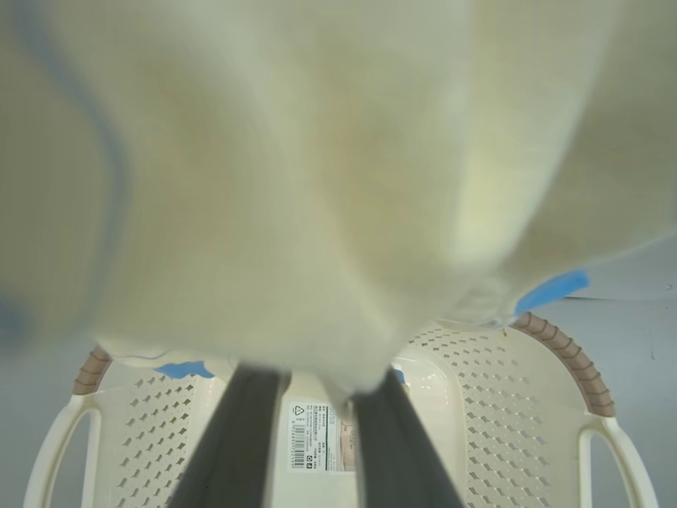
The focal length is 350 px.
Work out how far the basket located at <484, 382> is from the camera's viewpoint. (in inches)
10.5 in.
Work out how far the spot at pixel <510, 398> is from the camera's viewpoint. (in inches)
9.7 in.
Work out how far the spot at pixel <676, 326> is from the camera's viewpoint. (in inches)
14.5 in.
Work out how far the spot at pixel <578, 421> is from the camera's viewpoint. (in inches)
7.8 in.
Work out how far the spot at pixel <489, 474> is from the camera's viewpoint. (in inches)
10.3 in.
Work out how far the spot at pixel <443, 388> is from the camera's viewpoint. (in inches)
12.3 in.
